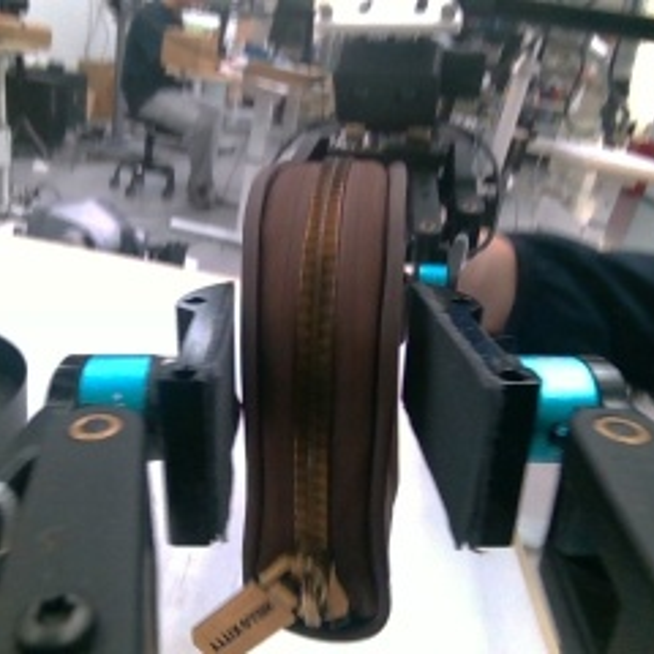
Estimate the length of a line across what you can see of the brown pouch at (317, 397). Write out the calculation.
True size ~ 2.5 cm
Edge pixels: (243, 395), (396, 401)
Apparent size = sqrt((396 - 243)**2 + (401 - 395)**2) = 153 px
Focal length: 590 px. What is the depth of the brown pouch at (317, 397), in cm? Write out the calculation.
Depth = focal length * true size / apparent size = 590 * 2.5 / 153 = 9.6 cm
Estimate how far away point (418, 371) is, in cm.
10.2
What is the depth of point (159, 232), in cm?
273.6
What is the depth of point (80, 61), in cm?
367.8
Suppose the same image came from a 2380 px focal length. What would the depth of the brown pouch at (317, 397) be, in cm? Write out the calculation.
Depth = focal length * true size / apparent size = 2380 * 2.5 / 153 = 38.9 cm
